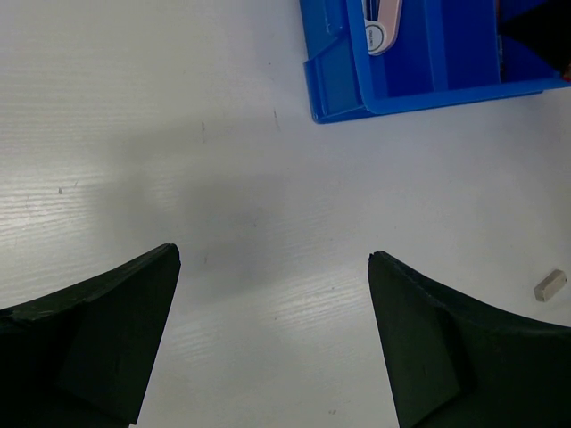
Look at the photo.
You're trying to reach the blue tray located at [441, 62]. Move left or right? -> right
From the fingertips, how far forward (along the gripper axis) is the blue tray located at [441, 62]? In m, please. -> 0.276 meters
